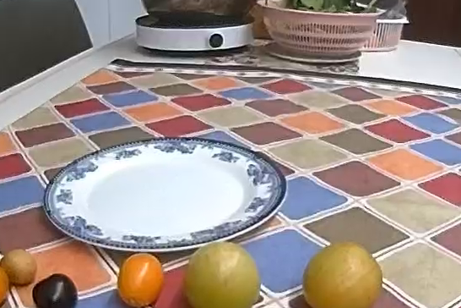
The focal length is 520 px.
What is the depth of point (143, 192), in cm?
47.5
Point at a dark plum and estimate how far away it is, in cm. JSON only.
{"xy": [54, 295], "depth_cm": 30.9}
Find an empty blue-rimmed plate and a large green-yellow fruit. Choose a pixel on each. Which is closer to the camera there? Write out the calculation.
Empty blue-rimmed plate: at (164, 149), depth ≈ 54.6 cm
Large green-yellow fruit: at (221, 279), depth ≈ 31.1 cm
Comparison: 31.1 < 54.6
Closer to the camera: large green-yellow fruit
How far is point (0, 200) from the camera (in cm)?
45.7
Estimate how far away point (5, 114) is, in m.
0.680
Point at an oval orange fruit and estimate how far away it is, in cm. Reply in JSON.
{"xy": [139, 279], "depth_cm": 32.3}
